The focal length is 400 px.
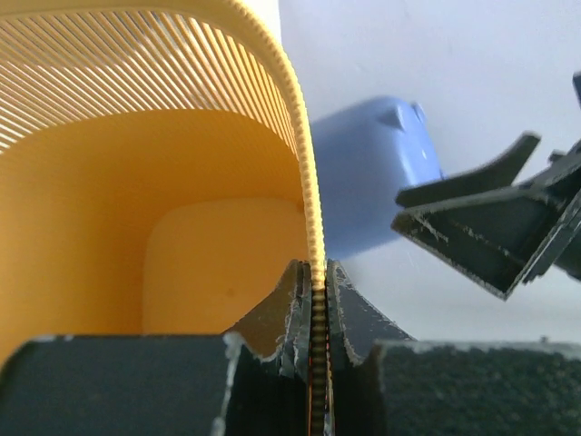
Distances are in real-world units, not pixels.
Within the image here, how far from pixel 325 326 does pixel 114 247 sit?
208 mm

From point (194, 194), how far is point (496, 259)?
19.4cm

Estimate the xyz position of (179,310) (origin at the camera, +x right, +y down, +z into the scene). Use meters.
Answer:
(-0.071, 0.060, 0.261)

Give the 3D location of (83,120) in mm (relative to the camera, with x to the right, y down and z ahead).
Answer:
(-112, -53, 228)

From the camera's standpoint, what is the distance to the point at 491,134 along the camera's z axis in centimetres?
64.4

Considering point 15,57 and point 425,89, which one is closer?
point 15,57

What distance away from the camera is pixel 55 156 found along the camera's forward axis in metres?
0.240

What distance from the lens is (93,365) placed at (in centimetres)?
3.5

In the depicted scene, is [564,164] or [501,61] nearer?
[564,164]

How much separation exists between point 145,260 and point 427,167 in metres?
0.403

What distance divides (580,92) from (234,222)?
24.7cm

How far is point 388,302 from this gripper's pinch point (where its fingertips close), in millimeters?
701

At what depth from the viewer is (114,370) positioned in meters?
0.034

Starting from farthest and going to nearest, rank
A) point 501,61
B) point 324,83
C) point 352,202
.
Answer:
point 324,83 > point 501,61 > point 352,202

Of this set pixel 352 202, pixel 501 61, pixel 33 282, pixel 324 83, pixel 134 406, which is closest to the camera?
pixel 134 406

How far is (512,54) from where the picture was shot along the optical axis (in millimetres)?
605

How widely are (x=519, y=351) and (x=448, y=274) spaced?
2.486ft

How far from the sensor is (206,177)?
0.844 ft

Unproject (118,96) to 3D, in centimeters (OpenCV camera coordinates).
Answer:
(-8.8, -6.2, 21.4)

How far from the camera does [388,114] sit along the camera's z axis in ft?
1.615

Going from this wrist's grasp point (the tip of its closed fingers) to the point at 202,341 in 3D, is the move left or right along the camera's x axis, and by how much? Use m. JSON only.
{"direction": "left", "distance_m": 0.019}

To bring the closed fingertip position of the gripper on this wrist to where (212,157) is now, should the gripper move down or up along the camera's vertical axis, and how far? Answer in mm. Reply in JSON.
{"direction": "up", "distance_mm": 59}

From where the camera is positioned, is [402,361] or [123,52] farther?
[123,52]

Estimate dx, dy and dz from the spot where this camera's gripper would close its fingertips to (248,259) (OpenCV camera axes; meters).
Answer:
(-0.038, 0.003, 0.105)

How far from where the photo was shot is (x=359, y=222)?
51.9 centimetres

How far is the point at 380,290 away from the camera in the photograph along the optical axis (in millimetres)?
807

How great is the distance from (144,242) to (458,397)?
0.907 feet
